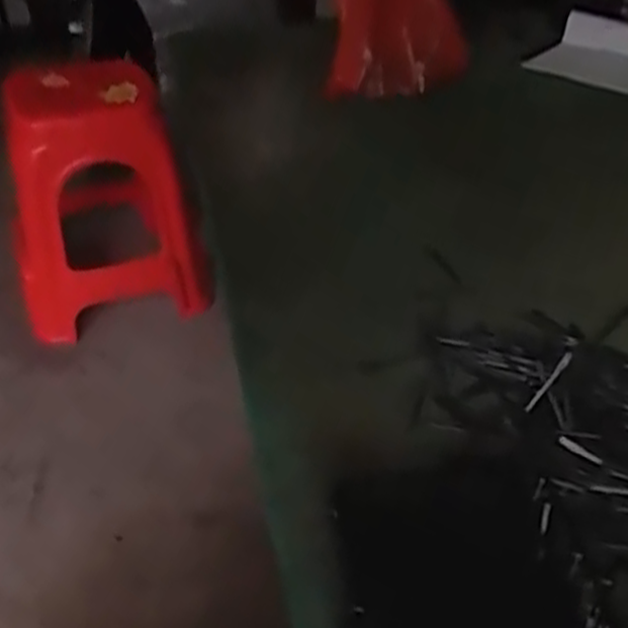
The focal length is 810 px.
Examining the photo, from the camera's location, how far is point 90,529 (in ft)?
4.35

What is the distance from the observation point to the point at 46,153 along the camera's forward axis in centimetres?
157.9

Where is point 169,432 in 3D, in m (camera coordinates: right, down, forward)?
(-0.264, 0.216, 1.460)

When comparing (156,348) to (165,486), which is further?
(156,348)

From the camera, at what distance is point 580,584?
0.46m

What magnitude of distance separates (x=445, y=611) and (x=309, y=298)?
780 mm

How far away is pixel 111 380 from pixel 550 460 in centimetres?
110.5

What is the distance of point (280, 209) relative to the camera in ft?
4.15

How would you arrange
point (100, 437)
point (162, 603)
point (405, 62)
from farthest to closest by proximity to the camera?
point (100, 437) → point (405, 62) → point (162, 603)

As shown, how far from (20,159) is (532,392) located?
1.26 metres

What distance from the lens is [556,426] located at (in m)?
0.64

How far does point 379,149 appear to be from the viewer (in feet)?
3.28

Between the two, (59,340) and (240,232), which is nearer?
(240,232)

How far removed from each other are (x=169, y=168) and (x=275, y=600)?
92.1 cm

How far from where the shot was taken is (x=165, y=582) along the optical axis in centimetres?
120.5

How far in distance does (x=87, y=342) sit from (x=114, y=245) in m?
0.21

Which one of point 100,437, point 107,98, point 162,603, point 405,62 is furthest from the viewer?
point 107,98

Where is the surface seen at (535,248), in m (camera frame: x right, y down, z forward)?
(0.250, -0.074, 0.926)

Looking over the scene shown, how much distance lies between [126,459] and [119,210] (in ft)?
1.78

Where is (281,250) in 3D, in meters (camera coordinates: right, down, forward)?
(-0.051, -0.100, 1.271)

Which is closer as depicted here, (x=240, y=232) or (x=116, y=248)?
(x=240, y=232)

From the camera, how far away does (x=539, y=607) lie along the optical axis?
0.46 meters

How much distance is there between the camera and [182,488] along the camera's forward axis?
134.8 cm
